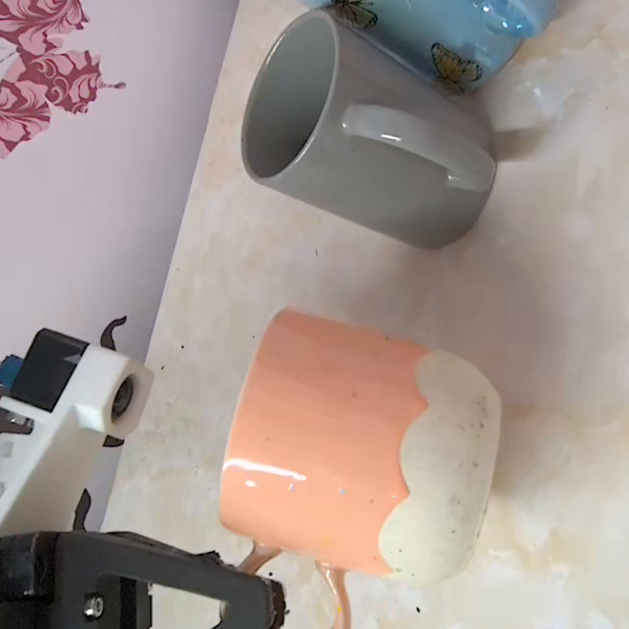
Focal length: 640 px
- Does the grey mug at (360, 139) span more than 2.2 in in width?
= Yes
- To reach the grey mug at (360, 139), which vertical direction in the picture must the orange mug at (360, 457) travel?
= up
